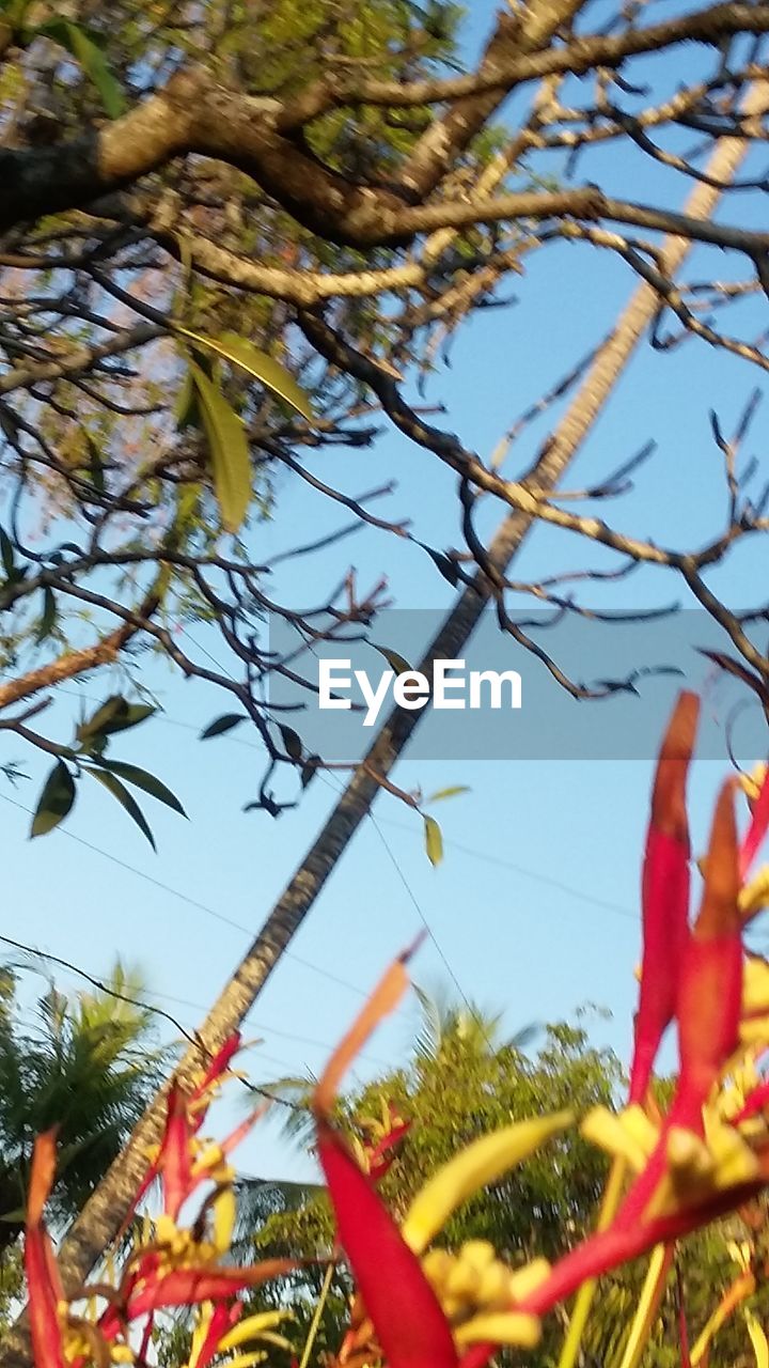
Input: What is the distance between the camera and the yellow petal at <475, 1174>, in m?
Output: 0.45 metres
Input: What's the distance to the surface at <14, 188> from the camera position, in m?
Output: 1.51 metres
Input: Would you say the green leaf at <224, 450> sits under 2 metres away from the camera? Reply YES or NO.
Output: YES
Input: Where along the depth axis is the heliconia flower at <701, 1035>, counting from the camera, in m?
Output: 0.48 metres
